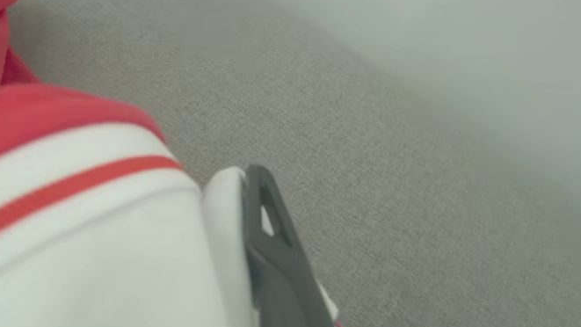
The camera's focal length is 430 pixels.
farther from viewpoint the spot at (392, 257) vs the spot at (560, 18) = spot at (560, 18)
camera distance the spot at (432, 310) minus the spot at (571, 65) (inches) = -7.3
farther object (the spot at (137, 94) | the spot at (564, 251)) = spot at (564, 251)
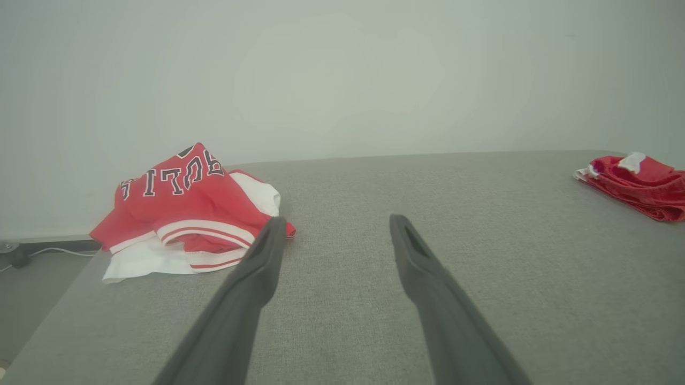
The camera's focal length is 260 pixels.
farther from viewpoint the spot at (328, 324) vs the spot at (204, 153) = spot at (204, 153)
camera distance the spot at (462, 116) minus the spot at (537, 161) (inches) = 7.9
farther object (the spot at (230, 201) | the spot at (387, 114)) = spot at (387, 114)
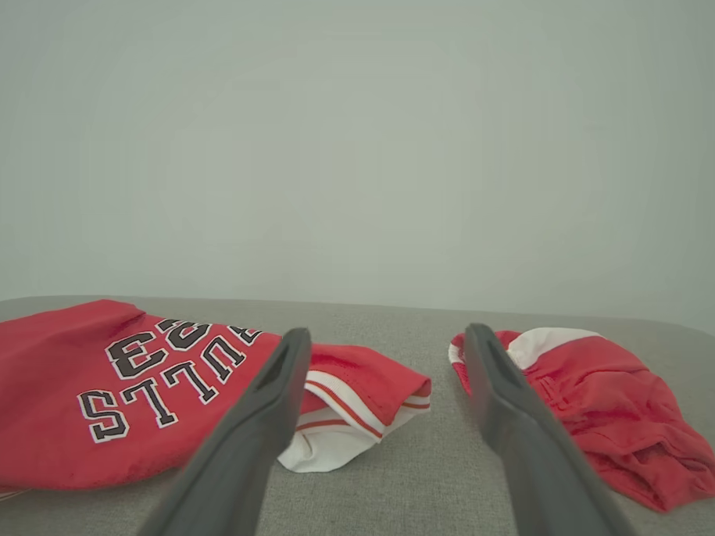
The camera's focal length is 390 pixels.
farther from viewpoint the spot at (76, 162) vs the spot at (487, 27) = spot at (76, 162)
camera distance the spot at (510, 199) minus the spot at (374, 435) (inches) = 16.2
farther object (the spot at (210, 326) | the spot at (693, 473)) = spot at (210, 326)
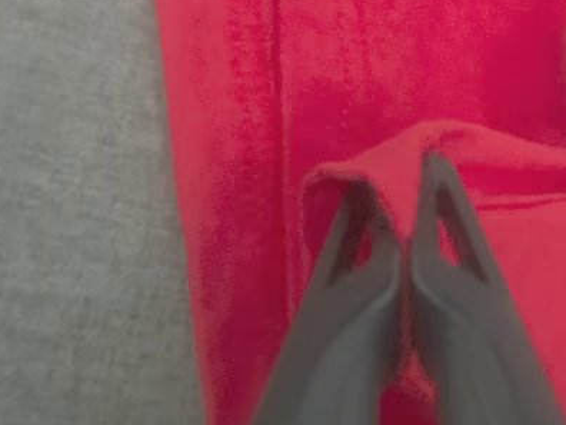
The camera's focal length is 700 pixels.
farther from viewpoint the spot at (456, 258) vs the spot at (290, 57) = spot at (290, 57)
